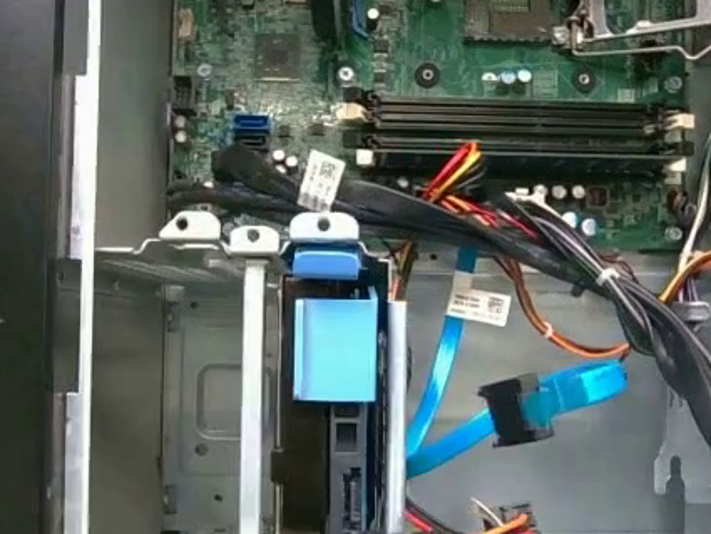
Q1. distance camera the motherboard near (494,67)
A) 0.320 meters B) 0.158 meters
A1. A)

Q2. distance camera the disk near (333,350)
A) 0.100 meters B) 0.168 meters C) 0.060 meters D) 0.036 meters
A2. B)

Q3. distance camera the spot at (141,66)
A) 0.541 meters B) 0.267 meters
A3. B)

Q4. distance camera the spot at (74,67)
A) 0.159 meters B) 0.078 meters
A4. A)

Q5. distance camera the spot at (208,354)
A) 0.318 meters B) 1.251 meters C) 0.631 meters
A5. A)

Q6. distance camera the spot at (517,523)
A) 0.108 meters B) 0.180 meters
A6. B)

